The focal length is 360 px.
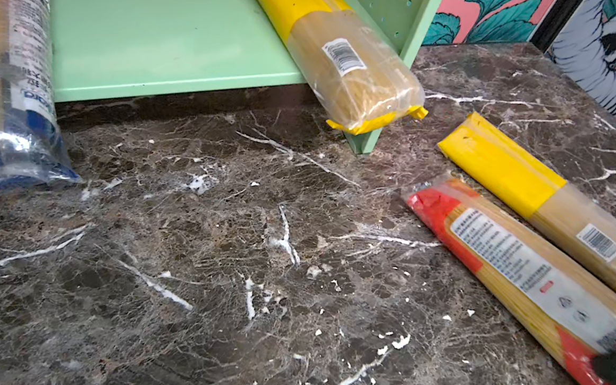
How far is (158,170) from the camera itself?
1.314ft

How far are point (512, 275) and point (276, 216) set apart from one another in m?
0.243

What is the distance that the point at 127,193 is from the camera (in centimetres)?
37.2

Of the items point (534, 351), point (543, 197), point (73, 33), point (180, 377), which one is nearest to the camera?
point (180, 377)

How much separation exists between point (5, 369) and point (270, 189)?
285mm

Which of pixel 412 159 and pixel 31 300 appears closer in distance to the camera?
pixel 31 300

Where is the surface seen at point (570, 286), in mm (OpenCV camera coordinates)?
(235, 82, 340)

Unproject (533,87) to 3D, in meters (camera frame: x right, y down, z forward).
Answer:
(0.388, -0.166, 0.681)

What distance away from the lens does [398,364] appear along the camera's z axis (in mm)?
319

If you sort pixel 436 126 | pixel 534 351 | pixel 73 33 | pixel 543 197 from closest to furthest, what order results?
pixel 73 33, pixel 534 351, pixel 543 197, pixel 436 126

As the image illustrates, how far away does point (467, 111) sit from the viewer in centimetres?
59.7

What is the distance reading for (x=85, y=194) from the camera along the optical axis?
36.1 centimetres

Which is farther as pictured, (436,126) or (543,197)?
(436,126)

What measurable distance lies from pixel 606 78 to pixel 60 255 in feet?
3.079

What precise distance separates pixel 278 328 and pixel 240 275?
61 mm

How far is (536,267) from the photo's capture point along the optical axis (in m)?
0.360

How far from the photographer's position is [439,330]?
34.9 cm

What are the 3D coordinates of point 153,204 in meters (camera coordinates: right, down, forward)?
(-0.166, 0.013, 0.371)

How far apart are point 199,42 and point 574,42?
0.795 metres

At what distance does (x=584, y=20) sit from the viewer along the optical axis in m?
0.780

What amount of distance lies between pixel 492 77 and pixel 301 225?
1.586 ft

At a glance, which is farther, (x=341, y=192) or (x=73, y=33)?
(x=341, y=192)

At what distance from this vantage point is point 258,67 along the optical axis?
33.5cm
